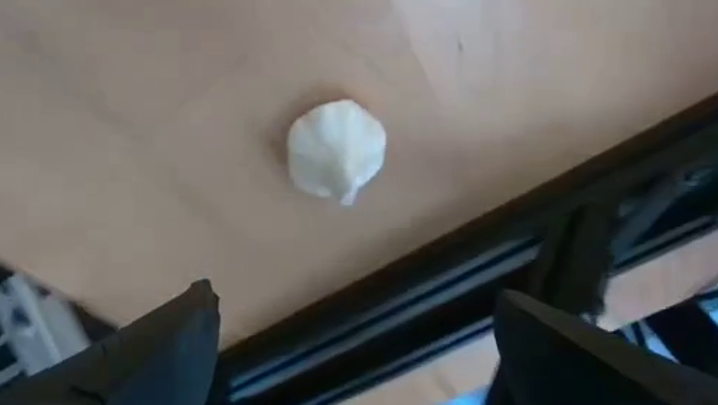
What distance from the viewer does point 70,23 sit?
135 millimetres

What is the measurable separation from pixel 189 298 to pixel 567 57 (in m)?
0.17

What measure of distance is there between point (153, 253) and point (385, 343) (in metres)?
0.13

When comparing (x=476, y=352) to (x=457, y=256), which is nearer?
(x=457, y=256)

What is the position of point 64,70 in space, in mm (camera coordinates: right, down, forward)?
(-94, -42, 143)

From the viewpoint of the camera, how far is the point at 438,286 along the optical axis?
0.23 m

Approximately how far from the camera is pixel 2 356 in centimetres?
20.0

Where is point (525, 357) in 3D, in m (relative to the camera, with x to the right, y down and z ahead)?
(0.033, 0.031, 0.095)

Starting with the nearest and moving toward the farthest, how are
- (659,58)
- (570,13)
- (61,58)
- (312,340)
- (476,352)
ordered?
1. (61,58)
2. (570,13)
3. (659,58)
4. (312,340)
5. (476,352)

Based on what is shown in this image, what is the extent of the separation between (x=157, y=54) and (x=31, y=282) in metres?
0.12

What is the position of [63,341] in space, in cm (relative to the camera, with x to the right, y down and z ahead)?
(-13.2, 6.2, 19.5)

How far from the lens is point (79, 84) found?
0.15 meters

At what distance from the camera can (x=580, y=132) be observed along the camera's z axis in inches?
8.42

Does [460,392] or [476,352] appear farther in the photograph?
[460,392]

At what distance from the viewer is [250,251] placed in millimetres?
211

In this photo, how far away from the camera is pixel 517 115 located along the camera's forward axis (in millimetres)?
199

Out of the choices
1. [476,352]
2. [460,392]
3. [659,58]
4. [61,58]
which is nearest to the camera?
[61,58]

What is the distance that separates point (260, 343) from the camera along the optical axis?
0.25 meters

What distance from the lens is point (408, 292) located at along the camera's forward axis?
23.3cm

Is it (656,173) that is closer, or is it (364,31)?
(364,31)

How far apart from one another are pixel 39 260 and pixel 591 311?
0.748ft

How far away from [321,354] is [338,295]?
0.03 metres

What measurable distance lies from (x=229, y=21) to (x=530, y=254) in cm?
16.9
